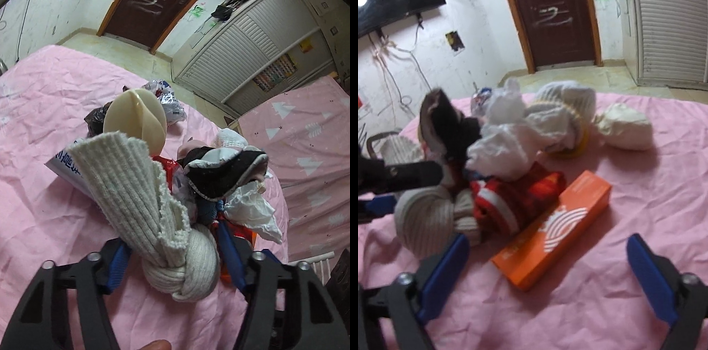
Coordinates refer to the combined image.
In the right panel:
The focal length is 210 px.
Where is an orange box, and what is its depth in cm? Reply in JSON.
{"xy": [554, 232], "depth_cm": 12.3}
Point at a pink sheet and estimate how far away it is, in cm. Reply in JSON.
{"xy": [662, 205], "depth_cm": 14.0}
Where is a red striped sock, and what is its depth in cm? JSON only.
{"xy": [516, 198], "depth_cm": 12.8}
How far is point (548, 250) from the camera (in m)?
0.116
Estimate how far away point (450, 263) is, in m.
0.084
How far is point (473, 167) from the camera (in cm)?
10.7
